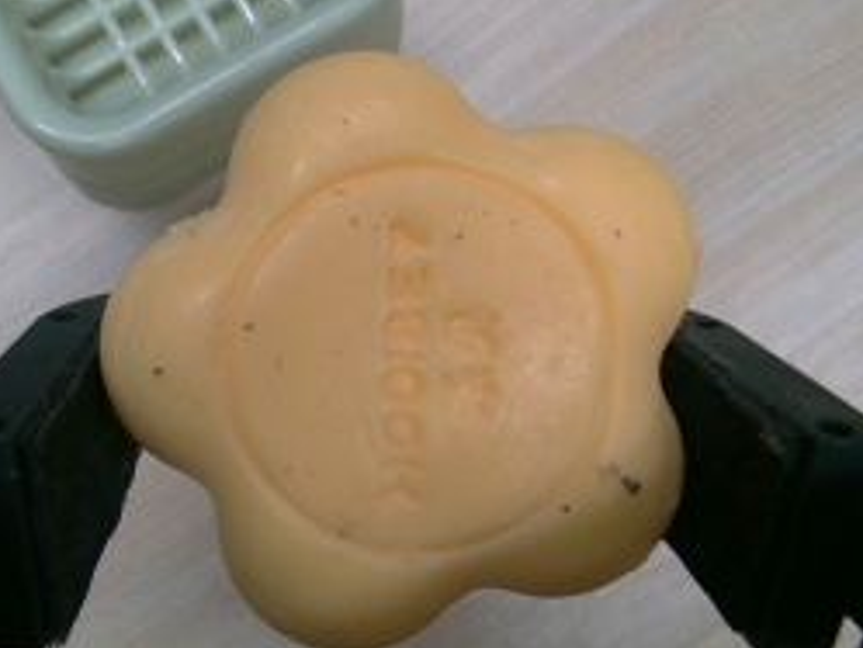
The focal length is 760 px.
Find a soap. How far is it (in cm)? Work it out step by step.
Position in the image: (400, 341)
Edge pixels: (375, 645), (413, 65)
Span in pixels = √((413 − 375)² + (645 − 65)²) = 581 px
Actual span ≈ 6.0 cm
Distance from the camera = focal length × actual span ÷ span in pixels = 760 × 6.0 ÷ 581 = 7.8 cm
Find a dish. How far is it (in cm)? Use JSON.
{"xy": [168, 39], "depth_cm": 15.6}
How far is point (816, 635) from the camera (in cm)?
7.4
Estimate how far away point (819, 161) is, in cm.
16.9
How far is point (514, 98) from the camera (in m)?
0.171
